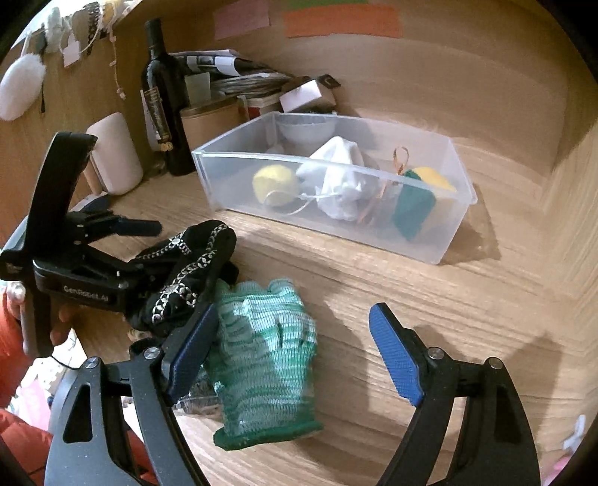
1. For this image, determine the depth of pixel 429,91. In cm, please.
approximately 25.7 cm
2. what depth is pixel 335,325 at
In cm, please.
approximately 15.1 cm
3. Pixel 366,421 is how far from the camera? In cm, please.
approximately 10.2 cm
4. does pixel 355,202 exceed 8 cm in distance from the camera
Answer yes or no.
yes
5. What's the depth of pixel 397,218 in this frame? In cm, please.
approximately 16.3 cm
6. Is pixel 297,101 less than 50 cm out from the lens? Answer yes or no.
yes
